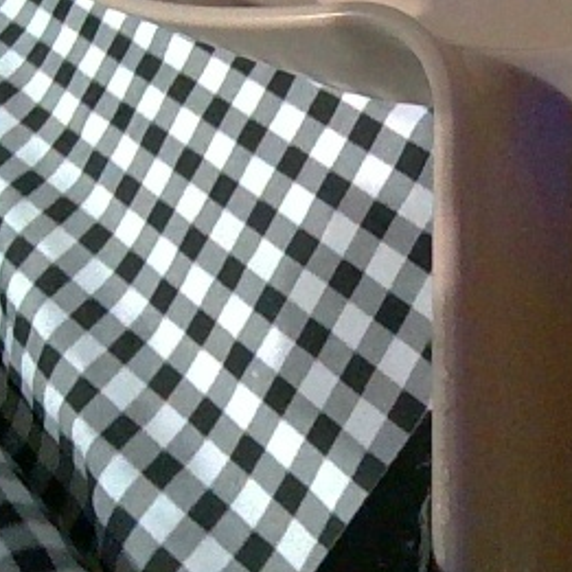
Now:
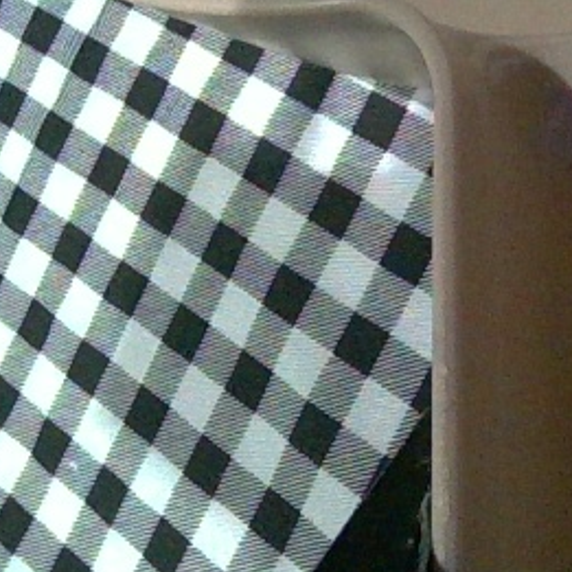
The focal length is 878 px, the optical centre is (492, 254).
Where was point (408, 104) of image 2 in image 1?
hidden
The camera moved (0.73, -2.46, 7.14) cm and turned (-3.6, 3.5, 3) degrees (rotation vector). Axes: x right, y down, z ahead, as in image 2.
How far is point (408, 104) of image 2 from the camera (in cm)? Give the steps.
Same point in image 1: hidden, so can't triangulate
Estimated depth ≈ 18.6 cm
